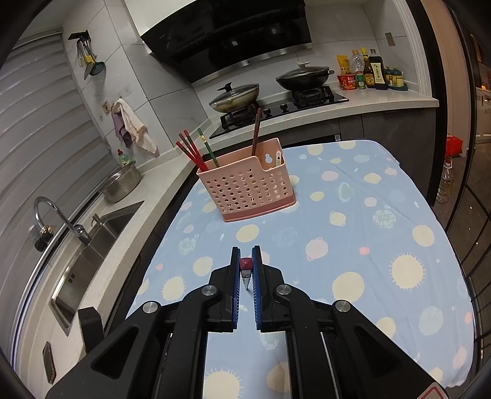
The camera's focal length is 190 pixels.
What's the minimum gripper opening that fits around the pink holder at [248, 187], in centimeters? 17.9
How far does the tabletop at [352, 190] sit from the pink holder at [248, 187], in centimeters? 23.7
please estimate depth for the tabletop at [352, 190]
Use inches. 15.1
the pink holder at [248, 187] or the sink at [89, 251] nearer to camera pink holder
